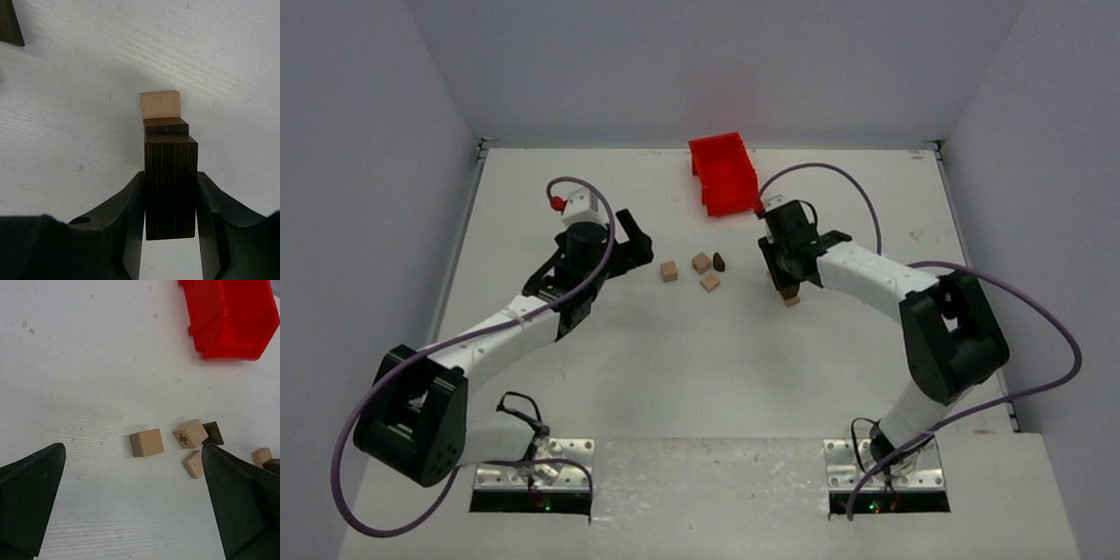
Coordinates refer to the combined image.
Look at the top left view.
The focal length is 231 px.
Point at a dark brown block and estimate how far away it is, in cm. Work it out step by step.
Position in the image: (170, 192)
Edge pixels: (171, 124), (171, 238)
Size in pixels = 238 - 124 = 114 px
True size ≈ 7.0 cm
Depth = focal length · true size / size in pixels = 231 · 7.0 / 114 = 14.2 cm
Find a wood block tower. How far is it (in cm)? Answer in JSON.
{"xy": [161, 106], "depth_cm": 17.6}
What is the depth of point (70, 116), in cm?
18.0
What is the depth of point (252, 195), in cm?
23.1
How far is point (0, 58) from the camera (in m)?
0.16
